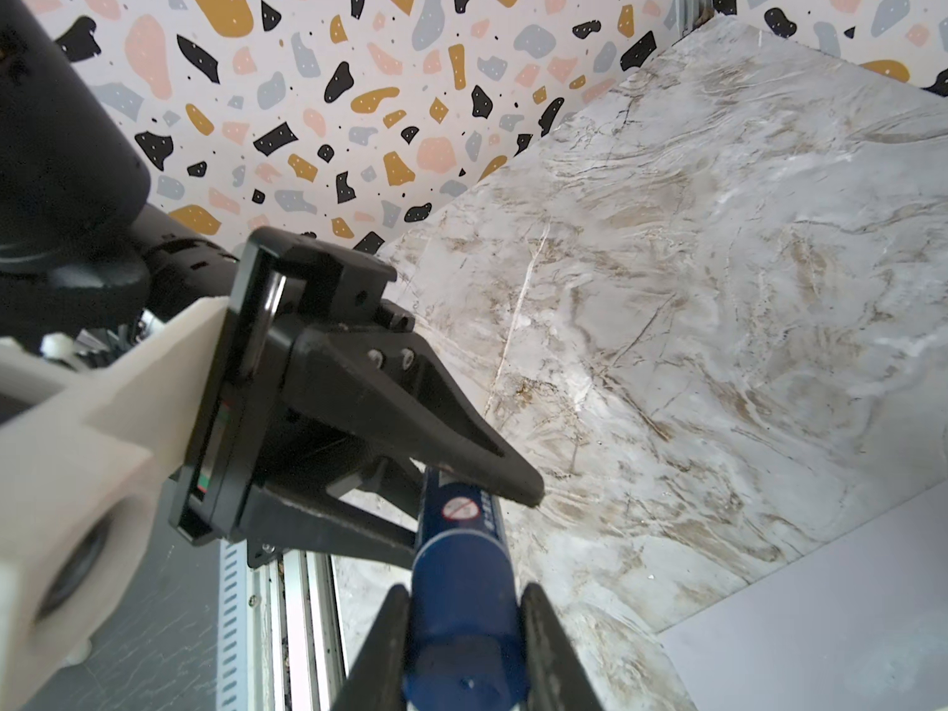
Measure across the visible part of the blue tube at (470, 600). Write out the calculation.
Actual size: about 2.2 cm
Opposite edges: (412, 595), (517, 604)
Size in pixels = sqrt((517 - 412)^2 + (604 - 595)^2) = 105 px
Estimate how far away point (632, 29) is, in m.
0.608
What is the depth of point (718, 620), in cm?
28.1
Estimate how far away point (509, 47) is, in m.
0.575
